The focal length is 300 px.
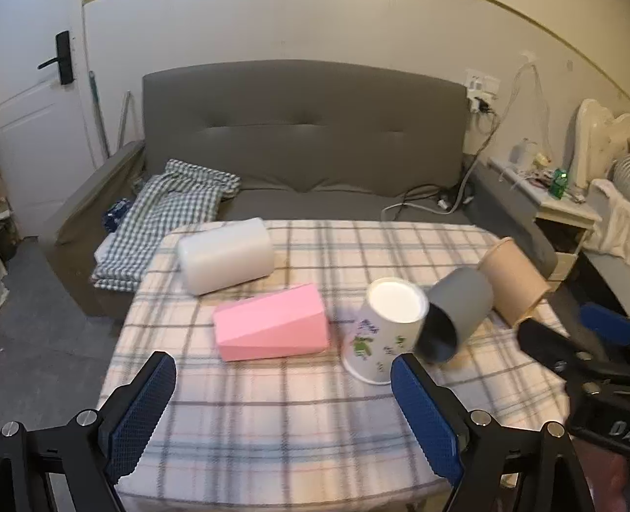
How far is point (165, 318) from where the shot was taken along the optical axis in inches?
11.82

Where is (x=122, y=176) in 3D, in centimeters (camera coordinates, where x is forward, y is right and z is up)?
(83.5, -63.4, 27.8)

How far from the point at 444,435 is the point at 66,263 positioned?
2.805 ft

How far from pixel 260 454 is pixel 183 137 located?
0.993 metres

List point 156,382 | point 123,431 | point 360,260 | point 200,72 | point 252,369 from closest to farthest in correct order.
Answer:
point 123,431, point 156,382, point 252,369, point 360,260, point 200,72

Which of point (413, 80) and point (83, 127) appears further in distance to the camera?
point (83, 127)

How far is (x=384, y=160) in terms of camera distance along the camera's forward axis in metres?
0.981

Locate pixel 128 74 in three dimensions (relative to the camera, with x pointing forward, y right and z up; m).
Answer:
(0.827, -0.679, 0.714)

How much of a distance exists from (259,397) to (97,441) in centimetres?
20.4

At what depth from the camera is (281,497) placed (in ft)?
0.563

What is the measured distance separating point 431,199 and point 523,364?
845 millimetres

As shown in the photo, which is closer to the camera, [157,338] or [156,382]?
[156,382]

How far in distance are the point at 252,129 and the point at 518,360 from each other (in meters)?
0.936

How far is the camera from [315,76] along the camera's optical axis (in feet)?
2.747

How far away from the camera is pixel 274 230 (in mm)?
452

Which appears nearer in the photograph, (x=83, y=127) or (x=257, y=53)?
(x=257, y=53)

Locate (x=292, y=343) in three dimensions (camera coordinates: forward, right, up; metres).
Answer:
(0.248, -0.019, -0.074)

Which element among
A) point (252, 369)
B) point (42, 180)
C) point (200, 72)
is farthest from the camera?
point (42, 180)

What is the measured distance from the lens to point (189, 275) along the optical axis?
0.978ft

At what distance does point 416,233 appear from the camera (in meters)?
0.480

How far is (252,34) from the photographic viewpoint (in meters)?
0.814

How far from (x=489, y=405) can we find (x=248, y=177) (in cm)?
94.6

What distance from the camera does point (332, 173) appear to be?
3.274 feet
